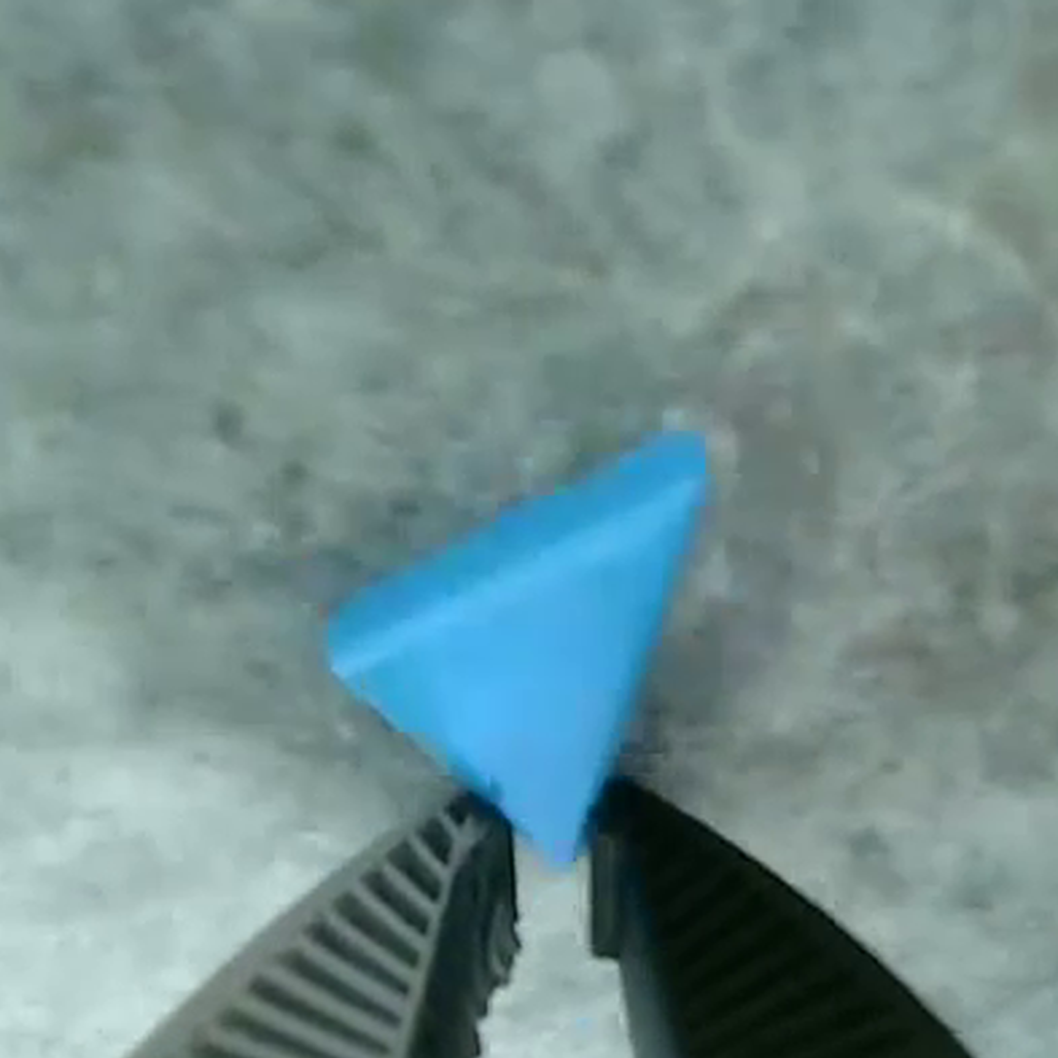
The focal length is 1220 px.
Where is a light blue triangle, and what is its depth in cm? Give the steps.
Location: (526, 623)
Endpoints: (413, 563), (648, 657)
Apparent span = sqrt((648 - 413)^2 + (657 - 563)^2) = 253 px
Actual span: about 2.2 cm
Depth = focal length * actual span / apparent span = 1220 * 2.2 / 253 = 10.6 cm
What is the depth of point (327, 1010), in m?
0.093
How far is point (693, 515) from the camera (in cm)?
10.5
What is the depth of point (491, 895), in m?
0.113
